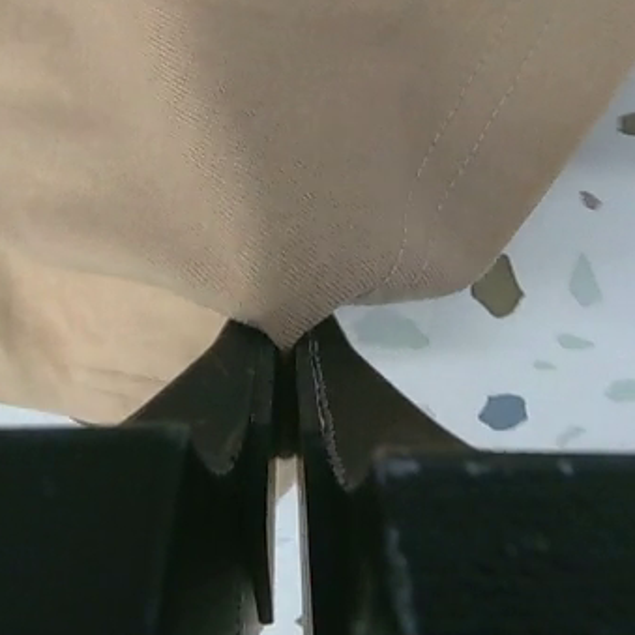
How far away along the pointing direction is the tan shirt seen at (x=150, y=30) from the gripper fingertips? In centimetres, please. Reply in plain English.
The tan shirt seen at (x=150, y=30) lies ahead of the gripper tips, along the gripper axis, by 3.6 centimetres.
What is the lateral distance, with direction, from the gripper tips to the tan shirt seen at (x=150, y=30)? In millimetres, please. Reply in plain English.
The left/right displacement of the tan shirt seen at (x=150, y=30) relative to the tool tip is 26 millimetres left.
